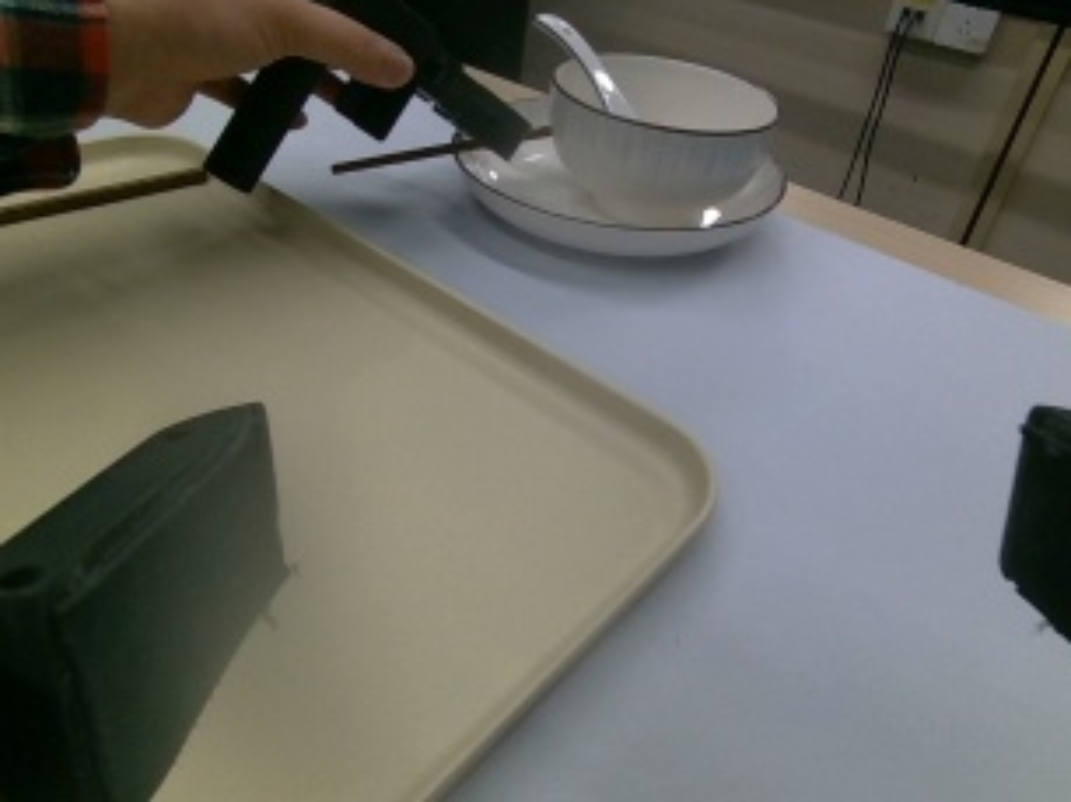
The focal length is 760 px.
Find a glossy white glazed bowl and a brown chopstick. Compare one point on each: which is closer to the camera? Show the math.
Glossy white glazed bowl: at (659, 162), depth: about 34.4 cm
Brown chopstick: at (421, 155), depth: about 42.6 cm
Compare the depths: 34.4 < 42.6
Answer: glossy white glazed bowl
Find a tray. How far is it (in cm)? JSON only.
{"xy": [498, 495], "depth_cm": 24.5}
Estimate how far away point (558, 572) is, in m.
0.224
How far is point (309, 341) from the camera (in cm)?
29.7
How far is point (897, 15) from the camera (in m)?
1.315
